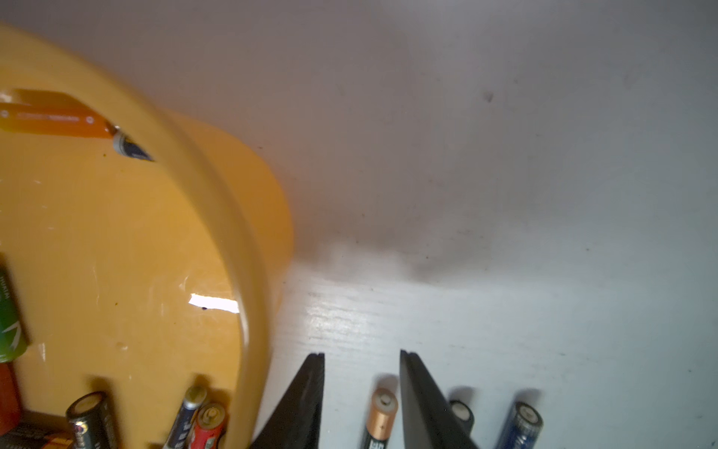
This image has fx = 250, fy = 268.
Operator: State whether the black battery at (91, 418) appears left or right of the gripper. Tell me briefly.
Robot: From what I can see, left.
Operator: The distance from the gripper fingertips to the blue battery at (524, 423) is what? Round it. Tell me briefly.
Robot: roughly 10 cm
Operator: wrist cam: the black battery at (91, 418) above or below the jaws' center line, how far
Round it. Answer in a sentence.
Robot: Offset is 5 cm down.
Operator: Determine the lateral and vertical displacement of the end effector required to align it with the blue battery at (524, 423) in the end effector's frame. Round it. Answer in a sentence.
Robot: Move the gripper 8 cm right and 5 cm down.
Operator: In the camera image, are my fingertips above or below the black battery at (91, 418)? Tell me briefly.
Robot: The fingertips appear above the black battery at (91, 418) in the camera image.
